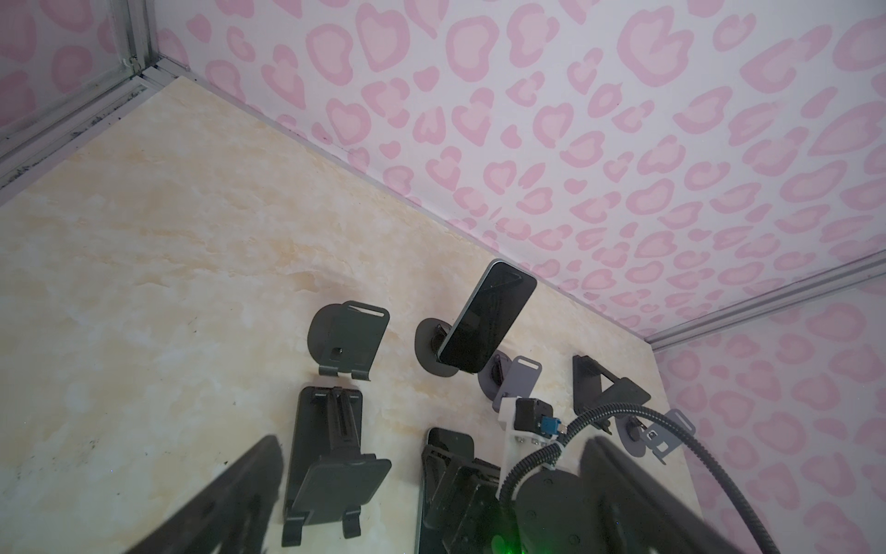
Is the dark round-based stand at <428, 354> beyond where the jaws end up after a 20 centimeters advance along their pointing direction? Reply YES or NO. YES
